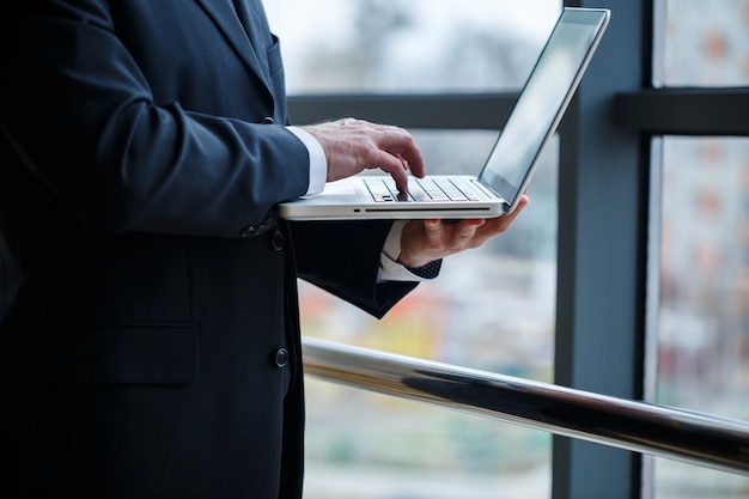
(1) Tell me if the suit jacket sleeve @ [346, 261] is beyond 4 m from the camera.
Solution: No.
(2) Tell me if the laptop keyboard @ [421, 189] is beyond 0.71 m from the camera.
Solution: Yes.
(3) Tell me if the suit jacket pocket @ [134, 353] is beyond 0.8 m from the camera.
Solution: Yes.
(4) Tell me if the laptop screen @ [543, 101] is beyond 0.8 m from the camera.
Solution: Yes.
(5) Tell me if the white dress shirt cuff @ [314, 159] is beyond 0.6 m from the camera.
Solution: Yes.
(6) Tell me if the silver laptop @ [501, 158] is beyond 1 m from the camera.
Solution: Yes.
